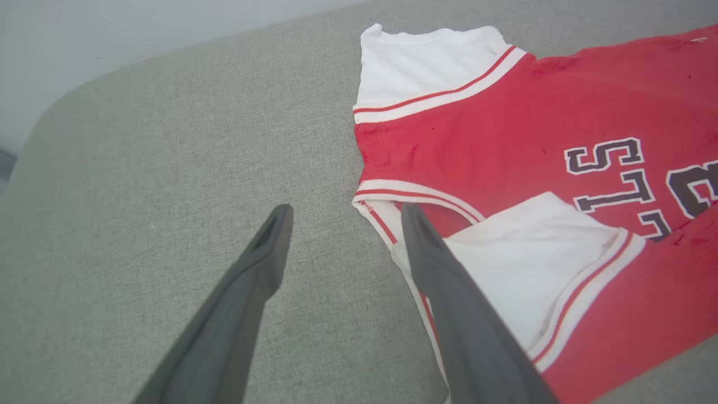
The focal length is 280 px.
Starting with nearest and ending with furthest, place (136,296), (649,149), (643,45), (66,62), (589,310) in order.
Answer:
(589,310) < (136,296) < (649,149) < (643,45) < (66,62)

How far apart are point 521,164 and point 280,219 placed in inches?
7.70

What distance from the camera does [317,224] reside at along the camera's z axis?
7.95 inches

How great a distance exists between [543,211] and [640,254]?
65 millimetres

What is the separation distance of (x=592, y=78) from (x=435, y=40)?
0.153 m

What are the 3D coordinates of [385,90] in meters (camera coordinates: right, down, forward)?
(0.023, -0.094, 0.251)

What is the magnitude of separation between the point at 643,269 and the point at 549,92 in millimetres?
161

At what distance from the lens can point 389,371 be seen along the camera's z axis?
0.163 m

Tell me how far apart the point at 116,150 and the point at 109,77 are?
15.0cm

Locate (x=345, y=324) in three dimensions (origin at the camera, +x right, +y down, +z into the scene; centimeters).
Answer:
(-0.9, 8.4, 17.3)

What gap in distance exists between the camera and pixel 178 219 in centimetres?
21.3

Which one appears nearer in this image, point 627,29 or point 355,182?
point 355,182

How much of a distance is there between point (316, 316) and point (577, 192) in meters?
0.208

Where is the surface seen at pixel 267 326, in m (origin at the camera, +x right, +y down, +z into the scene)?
(-0.060, 0.086, 0.174)

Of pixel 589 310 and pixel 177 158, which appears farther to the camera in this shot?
pixel 177 158

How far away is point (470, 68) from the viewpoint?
261 millimetres

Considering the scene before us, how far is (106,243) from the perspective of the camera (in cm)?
21.0

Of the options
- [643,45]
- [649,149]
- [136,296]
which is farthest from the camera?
[643,45]

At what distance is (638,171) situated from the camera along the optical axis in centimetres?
20.5

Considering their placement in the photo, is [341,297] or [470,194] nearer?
[341,297]

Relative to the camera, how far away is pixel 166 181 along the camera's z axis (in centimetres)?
23.2

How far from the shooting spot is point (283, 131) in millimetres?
246

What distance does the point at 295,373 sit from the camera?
163 millimetres
